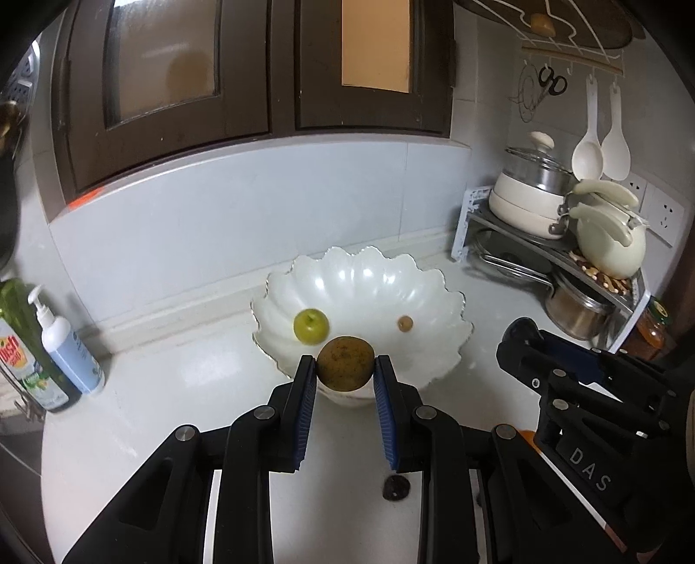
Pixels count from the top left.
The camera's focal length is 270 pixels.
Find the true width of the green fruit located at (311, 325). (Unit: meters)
0.048 metres
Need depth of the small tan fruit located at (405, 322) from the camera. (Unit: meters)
0.375 metres
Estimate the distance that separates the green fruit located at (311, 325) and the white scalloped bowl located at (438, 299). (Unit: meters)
0.190 metres
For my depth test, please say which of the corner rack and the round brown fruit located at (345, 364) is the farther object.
The corner rack
